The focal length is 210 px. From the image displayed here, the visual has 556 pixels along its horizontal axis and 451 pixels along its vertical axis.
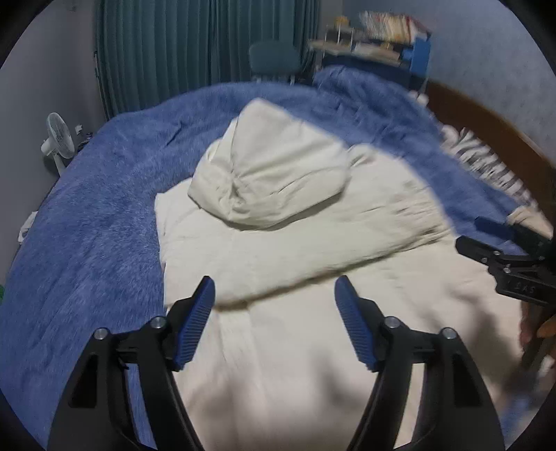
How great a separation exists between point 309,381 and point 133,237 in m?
0.325

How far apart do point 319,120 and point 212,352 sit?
2.316 ft

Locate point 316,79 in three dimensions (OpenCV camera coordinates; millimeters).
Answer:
(175, -660, 776)

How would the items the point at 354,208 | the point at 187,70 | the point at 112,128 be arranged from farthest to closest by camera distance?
1. the point at 187,70
2. the point at 112,128
3. the point at 354,208

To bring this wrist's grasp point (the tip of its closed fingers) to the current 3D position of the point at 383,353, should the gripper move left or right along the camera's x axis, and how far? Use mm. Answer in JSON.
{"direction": "right", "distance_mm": 39}

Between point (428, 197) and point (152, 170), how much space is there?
58.2 cm

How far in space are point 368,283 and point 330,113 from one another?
655 millimetres

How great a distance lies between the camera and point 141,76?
4.194 feet

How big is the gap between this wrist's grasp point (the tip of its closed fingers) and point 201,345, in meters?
0.124

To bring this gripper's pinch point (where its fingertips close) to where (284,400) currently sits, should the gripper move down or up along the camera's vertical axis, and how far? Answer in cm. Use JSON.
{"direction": "down", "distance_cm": 12.3}

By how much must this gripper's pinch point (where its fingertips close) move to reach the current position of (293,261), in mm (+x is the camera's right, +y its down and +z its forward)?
(20, 6, 121)

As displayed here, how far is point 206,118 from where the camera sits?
60.7cm

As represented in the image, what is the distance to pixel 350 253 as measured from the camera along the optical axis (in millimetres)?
271

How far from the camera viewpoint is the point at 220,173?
32.7 centimetres

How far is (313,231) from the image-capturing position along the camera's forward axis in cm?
28.2

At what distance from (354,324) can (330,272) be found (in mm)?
179

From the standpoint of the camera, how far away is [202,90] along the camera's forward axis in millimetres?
661

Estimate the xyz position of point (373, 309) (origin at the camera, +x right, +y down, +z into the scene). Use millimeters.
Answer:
(43, 37, 83)

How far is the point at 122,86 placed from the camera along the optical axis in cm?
126.1

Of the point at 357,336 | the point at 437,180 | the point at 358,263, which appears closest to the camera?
the point at 357,336

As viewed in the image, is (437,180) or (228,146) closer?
(228,146)

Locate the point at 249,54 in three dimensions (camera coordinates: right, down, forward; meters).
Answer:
(-0.160, -0.998, 0.931)

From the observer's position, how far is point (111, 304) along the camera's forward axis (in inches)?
8.43

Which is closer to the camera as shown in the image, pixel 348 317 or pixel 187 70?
pixel 348 317

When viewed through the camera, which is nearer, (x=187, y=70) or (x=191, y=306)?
(x=191, y=306)

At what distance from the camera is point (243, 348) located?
189mm

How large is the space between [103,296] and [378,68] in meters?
1.574
